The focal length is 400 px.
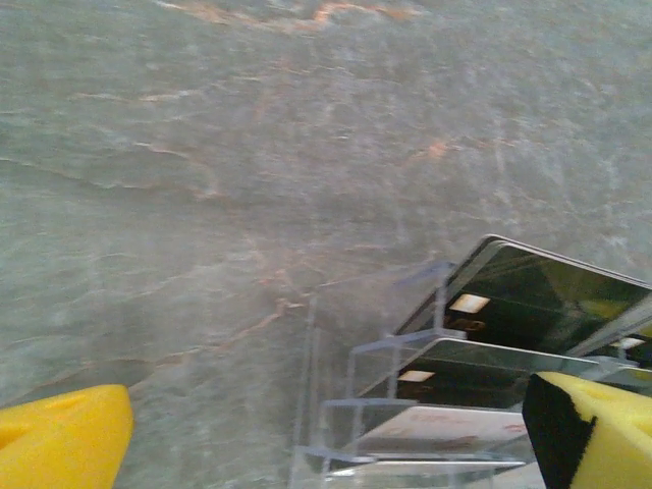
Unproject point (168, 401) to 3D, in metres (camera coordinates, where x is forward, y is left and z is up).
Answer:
(0.175, 0.067, -0.069)

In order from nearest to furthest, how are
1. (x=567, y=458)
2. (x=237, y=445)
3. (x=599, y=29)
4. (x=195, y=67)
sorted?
1. (x=567, y=458)
2. (x=237, y=445)
3. (x=195, y=67)
4. (x=599, y=29)

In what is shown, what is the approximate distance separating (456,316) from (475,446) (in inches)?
3.57

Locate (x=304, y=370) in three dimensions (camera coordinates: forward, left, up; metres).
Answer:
(0.205, 0.009, -0.064)

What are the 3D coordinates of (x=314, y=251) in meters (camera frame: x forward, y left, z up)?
(0.219, 0.004, -0.003)

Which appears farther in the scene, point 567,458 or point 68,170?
point 68,170

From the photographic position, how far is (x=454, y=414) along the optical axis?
0.158 m

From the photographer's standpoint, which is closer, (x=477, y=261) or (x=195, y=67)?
(x=477, y=261)

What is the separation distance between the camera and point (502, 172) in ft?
0.982

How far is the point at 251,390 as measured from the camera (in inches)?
7.54

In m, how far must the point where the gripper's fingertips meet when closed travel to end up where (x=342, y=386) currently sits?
0.126

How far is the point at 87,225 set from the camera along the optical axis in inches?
6.83

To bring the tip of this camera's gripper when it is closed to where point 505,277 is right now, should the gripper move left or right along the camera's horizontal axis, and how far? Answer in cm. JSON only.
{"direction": "right", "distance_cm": 6.1}

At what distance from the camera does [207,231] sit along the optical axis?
0.196 meters

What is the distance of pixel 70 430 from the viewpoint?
7.4 cm

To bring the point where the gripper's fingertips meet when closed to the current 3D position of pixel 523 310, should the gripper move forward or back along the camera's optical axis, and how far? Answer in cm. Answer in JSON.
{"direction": "forward", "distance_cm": 5.6}

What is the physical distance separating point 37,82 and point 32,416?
161 millimetres

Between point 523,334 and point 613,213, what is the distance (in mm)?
271

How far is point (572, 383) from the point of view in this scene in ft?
0.272

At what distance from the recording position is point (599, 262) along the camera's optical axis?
33.3 cm

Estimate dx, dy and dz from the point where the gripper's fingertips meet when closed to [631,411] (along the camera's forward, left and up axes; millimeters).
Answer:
(-24, -53, 6)

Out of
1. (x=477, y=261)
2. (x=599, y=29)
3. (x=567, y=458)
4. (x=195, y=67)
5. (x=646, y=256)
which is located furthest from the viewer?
(x=599, y=29)

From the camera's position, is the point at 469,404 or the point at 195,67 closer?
the point at 469,404

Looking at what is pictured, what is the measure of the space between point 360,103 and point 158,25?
12.0 centimetres

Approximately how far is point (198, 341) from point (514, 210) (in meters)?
0.242

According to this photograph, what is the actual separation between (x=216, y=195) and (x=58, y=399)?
0.131 metres

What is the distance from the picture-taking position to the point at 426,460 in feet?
0.634
